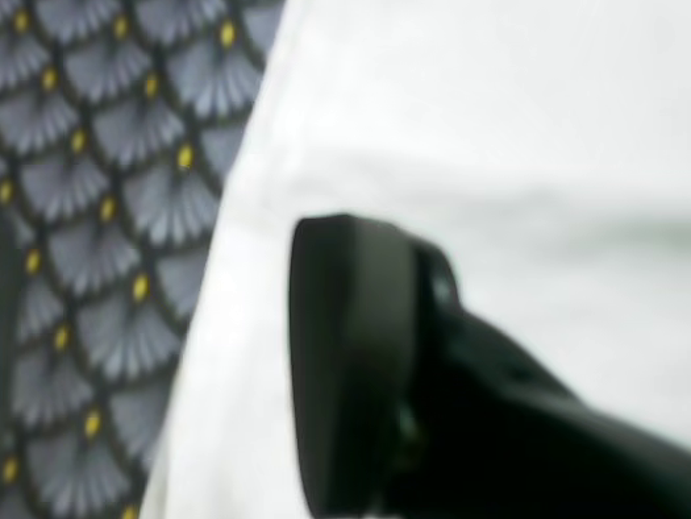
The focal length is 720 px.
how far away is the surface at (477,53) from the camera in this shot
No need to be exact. 210mm.
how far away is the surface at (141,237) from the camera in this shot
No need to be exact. 204mm.
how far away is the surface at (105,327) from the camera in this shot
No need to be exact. 196mm.
